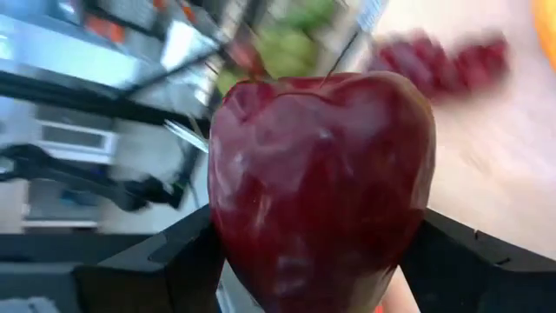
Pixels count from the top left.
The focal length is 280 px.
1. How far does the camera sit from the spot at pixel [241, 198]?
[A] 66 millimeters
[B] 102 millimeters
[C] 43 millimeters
A
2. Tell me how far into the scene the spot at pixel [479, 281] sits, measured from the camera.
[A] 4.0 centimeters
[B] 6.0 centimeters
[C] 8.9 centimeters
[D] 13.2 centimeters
B
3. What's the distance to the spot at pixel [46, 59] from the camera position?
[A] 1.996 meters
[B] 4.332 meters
B
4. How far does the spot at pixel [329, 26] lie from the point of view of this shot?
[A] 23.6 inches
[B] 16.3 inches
B
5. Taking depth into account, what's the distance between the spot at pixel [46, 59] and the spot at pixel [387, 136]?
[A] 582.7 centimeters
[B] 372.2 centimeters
A
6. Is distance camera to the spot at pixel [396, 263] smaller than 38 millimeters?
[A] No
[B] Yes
A
